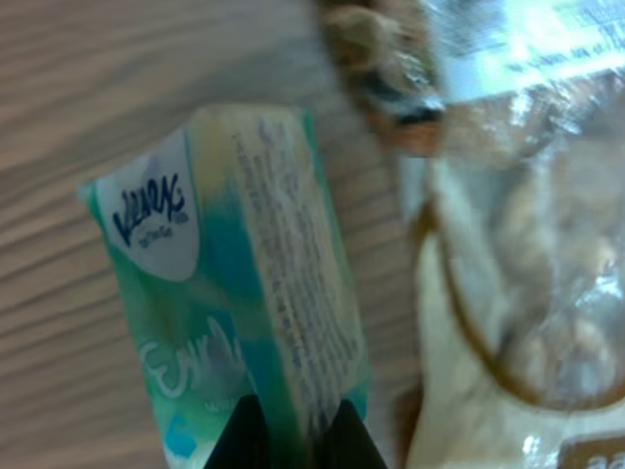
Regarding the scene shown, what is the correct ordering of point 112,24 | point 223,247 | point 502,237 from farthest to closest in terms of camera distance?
point 502,237 > point 112,24 > point 223,247

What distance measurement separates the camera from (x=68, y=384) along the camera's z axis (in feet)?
0.574

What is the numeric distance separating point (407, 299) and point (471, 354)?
0.033 meters

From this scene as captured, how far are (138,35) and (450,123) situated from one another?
0.332ft

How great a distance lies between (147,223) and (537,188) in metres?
0.136

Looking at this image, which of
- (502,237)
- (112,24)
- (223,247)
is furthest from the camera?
(502,237)

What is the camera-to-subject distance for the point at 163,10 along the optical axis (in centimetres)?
15.6

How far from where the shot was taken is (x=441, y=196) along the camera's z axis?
0.563 feet

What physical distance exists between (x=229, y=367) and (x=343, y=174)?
0.312 ft

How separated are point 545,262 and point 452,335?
41mm

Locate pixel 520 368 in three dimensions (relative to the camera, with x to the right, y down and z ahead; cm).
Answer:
(7.5, 4.9, 18.5)

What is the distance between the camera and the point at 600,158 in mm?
173

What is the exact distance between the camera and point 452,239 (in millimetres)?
175

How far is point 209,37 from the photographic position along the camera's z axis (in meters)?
0.158

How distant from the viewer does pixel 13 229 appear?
0.165m

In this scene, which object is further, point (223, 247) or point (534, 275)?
point (534, 275)

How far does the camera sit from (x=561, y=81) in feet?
0.529

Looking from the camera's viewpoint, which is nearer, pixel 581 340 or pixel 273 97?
pixel 273 97

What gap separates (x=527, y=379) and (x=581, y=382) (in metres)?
0.019

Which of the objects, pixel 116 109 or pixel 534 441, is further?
pixel 534 441

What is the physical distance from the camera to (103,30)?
0.156 metres

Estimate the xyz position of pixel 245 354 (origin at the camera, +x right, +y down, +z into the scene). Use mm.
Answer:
(-10, 18, 78)

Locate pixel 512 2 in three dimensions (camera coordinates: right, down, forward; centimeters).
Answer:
(6.0, -6.9, 15.2)
